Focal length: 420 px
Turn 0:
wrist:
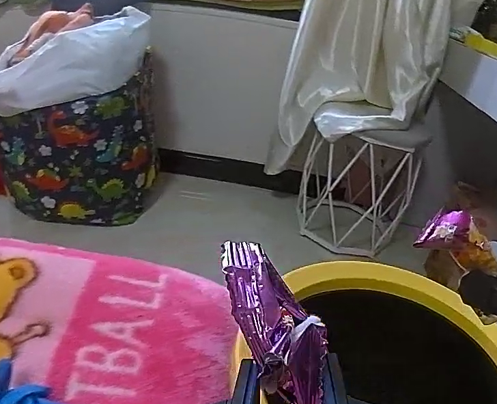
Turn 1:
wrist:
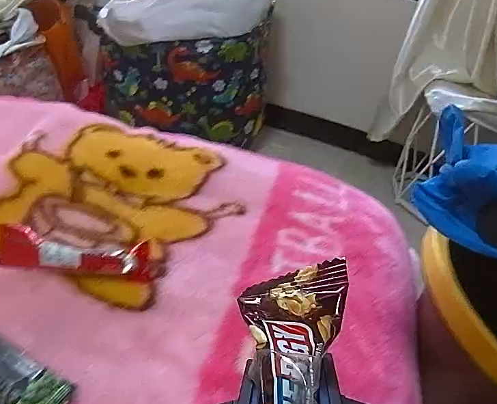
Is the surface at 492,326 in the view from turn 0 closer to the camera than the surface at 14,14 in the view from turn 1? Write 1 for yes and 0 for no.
1
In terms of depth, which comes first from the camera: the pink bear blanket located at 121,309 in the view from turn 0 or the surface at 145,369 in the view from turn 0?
surface at 145,369 in the view from turn 0
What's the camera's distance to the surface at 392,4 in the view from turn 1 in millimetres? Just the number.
1268
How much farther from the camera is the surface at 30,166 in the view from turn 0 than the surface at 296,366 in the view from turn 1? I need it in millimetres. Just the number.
1011
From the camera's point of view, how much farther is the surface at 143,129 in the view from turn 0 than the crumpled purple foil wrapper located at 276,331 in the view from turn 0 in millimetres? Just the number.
1135
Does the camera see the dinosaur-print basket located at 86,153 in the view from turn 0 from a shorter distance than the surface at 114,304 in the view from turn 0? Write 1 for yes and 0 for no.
0
